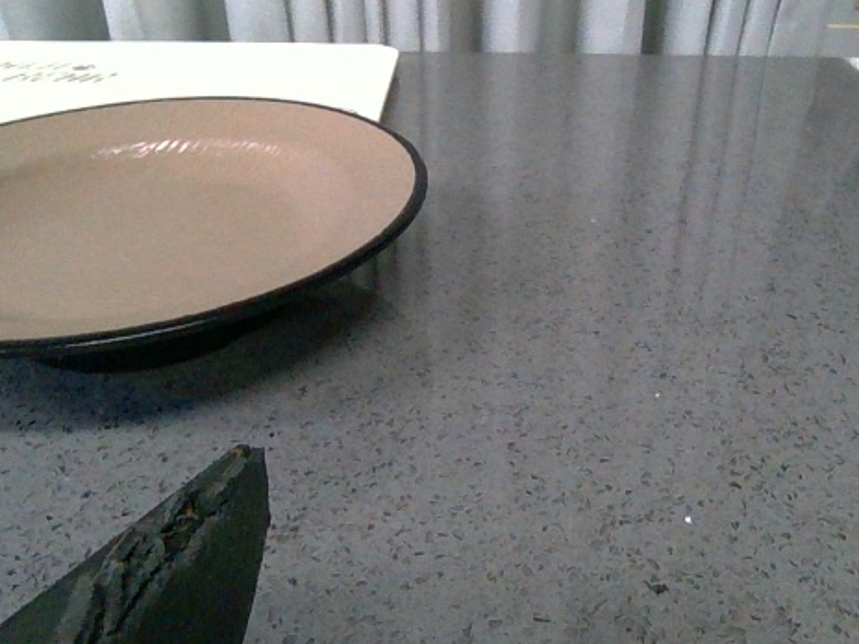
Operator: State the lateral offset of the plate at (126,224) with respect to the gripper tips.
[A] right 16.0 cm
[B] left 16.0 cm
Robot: B
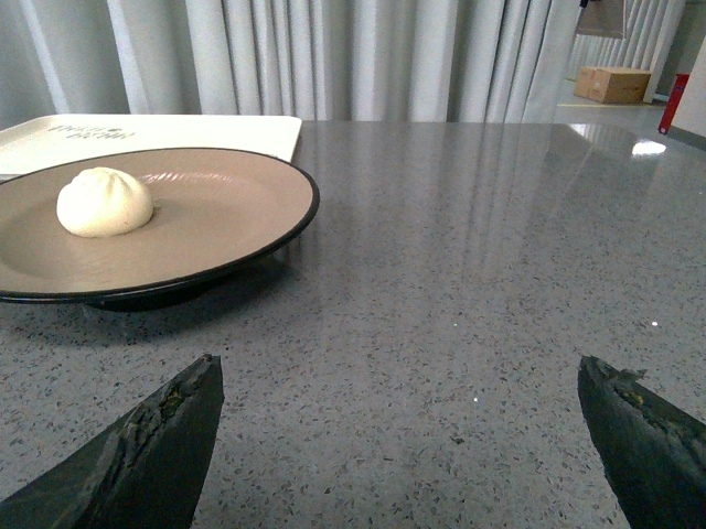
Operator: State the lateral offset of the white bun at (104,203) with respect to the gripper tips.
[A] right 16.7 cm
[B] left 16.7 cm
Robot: B
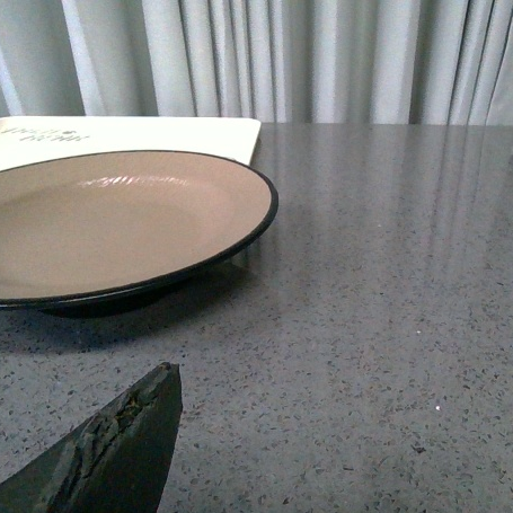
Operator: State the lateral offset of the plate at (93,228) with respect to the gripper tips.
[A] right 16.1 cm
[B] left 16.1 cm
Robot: B
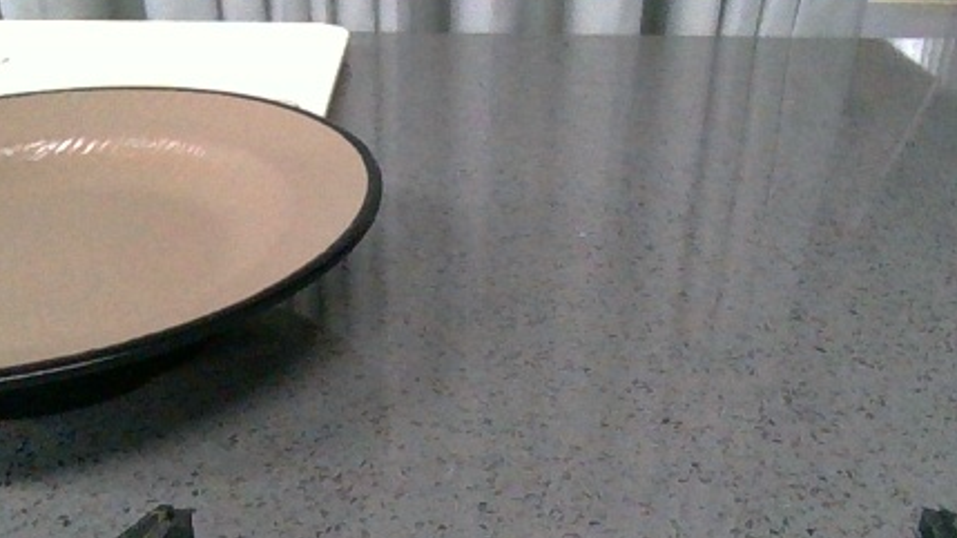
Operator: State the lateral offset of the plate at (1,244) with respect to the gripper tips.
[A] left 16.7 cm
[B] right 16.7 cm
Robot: A
